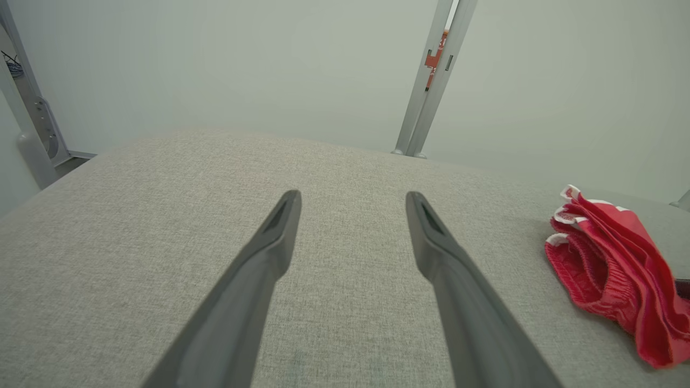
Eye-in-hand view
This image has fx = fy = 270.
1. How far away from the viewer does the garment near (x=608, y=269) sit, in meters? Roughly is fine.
around 0.20 m
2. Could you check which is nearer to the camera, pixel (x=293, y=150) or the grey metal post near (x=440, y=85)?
pixel (x=293, y=150)
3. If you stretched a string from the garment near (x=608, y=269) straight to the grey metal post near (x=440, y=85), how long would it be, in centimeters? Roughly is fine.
around 55 cm
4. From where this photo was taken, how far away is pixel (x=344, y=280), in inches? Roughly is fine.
around 8 in
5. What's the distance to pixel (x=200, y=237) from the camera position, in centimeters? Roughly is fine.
around 22 cm
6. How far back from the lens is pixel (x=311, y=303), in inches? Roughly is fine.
around 7 in
